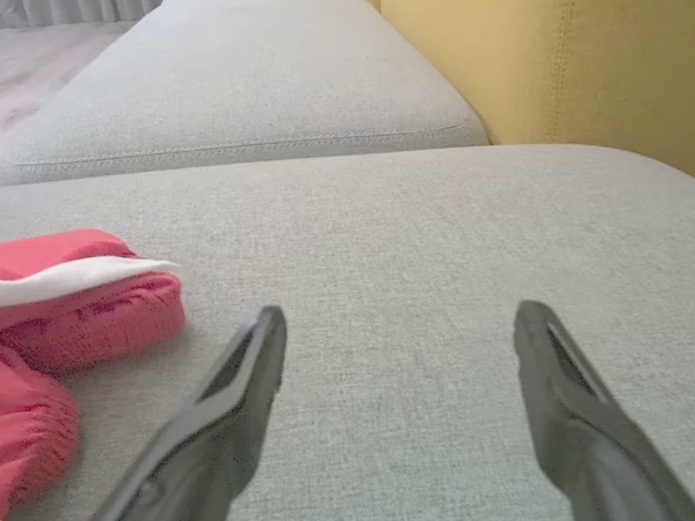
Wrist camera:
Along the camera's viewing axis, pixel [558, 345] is 0.092 meters out.
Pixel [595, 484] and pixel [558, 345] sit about 0.026 meters from each other.
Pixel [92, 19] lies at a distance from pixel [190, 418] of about 4.045 meters.
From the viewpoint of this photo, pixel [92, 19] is 3.539 meters away.
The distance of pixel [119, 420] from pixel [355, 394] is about 0.090 meters.
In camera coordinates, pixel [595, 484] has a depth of 0.071 meters.
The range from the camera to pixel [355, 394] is 0.225 meters.
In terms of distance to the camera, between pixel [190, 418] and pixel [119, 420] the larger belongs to pixel [119, 420].
